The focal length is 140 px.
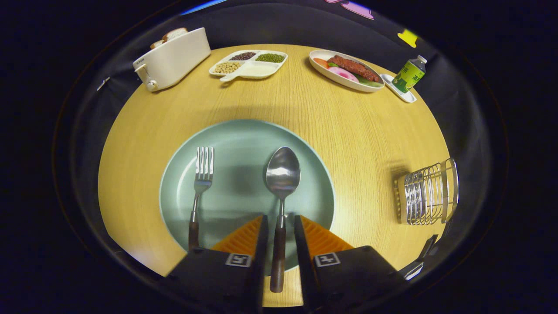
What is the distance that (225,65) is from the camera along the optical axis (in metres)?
0.235

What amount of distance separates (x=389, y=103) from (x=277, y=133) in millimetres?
298

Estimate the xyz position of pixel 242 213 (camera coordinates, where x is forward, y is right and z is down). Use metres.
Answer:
(0.152, -0.046, 0.068)

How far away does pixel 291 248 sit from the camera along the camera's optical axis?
0.133 m

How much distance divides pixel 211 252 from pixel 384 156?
0.268m

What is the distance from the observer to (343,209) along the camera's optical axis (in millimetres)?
168

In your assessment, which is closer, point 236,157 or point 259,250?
point 259,250

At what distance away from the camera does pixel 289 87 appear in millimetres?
233

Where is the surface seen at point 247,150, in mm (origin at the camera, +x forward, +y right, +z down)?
(176, -44, -18)

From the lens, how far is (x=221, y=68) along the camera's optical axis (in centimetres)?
23.4

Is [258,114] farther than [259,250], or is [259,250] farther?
[258,114]

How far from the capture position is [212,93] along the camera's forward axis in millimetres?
221

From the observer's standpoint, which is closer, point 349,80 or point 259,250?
point 259,250

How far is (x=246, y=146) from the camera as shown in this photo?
17.7 centimetres

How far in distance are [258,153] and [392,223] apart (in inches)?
9.82

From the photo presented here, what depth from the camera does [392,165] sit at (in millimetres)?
196

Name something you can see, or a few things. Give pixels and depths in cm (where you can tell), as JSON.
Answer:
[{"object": "spoon", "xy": [282, 174], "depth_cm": 15.9}, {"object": "plate", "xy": [226, 139], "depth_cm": 17.6}, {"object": "bottle", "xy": [409, 74]}, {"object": "fork", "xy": [201, 183], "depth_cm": 15.4}]

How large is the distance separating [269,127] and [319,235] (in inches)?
5.79
